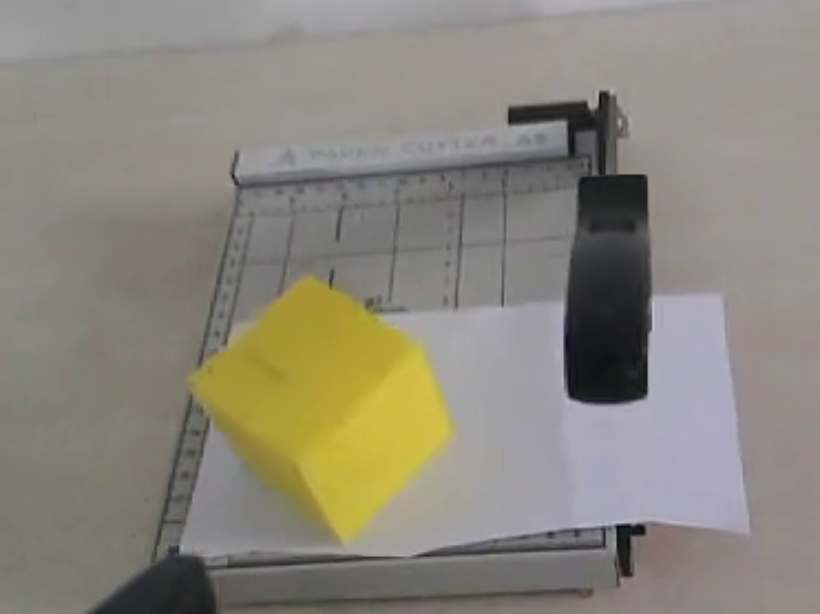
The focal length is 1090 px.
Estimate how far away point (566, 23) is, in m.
0.63
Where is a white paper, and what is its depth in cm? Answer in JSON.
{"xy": [533, 462], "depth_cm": 41.4}
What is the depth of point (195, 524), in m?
0.42
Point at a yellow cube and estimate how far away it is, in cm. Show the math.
Position in the image: (321, 396)
Endpoints: (254, 325), (408, 478)
Apparent span = sqrt((408 - 254)^2 + (478 - 325)^2) = 217 px
Real span ≈ 8.0 cm
Distance = focal length * real span / apparent span = 1090 * 8.0 / 217 = 40.2 cm
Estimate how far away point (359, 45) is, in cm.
64.3
